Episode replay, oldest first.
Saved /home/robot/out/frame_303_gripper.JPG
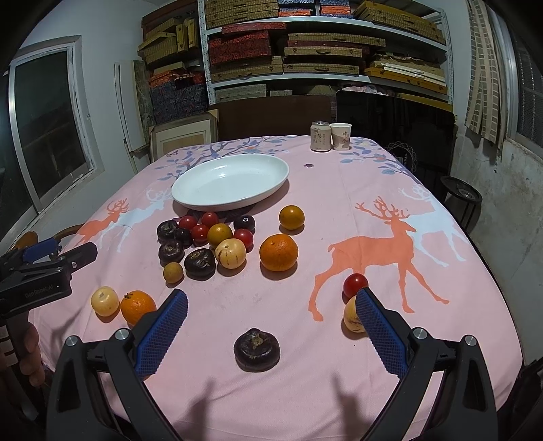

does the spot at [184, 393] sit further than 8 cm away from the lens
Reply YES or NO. YES
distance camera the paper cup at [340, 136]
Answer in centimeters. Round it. 58 cm
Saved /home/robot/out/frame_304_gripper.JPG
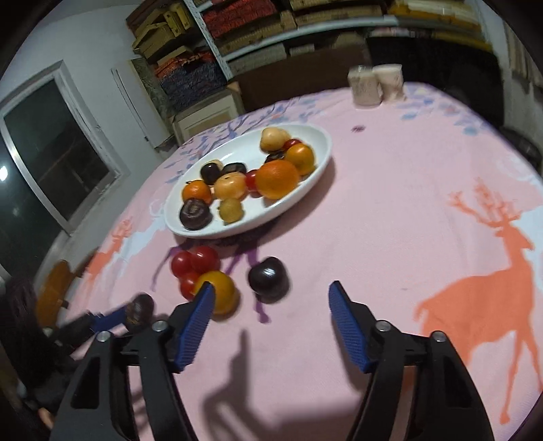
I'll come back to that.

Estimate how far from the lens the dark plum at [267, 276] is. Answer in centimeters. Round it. 16 cm
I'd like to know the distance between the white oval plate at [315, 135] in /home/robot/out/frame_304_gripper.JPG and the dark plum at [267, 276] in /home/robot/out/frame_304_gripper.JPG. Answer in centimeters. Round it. 22 cm
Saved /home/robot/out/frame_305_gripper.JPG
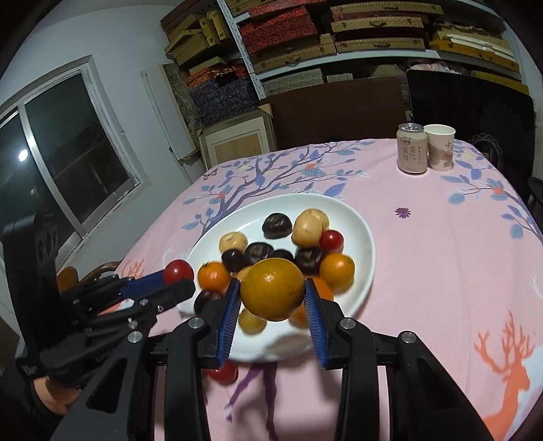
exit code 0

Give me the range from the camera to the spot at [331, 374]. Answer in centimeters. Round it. 15 cm
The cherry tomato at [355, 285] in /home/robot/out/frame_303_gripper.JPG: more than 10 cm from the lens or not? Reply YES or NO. YES
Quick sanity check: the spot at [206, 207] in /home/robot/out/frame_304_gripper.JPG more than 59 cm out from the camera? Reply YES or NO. NO
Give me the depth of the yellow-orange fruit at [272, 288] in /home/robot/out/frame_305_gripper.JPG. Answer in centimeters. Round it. 10 cm
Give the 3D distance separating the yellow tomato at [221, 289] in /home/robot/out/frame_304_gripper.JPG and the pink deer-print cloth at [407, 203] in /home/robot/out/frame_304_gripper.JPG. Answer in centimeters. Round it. 19 cm
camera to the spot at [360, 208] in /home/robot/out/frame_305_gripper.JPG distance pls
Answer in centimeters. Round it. 31 cm
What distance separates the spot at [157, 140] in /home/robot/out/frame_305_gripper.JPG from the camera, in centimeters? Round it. 124 cm
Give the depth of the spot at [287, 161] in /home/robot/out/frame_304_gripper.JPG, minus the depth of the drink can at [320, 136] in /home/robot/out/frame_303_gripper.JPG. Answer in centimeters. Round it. -37 cm
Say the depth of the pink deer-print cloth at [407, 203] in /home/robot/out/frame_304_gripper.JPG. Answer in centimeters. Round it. 18 cm
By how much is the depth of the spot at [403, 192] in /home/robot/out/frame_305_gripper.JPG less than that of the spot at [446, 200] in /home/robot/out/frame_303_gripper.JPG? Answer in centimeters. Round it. 75 cm
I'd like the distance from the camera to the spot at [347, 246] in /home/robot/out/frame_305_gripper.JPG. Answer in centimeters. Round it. 25 cm
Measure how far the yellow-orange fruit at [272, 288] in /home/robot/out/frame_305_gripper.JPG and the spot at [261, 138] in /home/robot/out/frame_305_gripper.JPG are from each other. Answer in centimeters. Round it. 134 cm
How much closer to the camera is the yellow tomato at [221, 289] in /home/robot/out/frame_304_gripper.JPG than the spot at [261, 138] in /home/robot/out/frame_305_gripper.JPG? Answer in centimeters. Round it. 112 cm
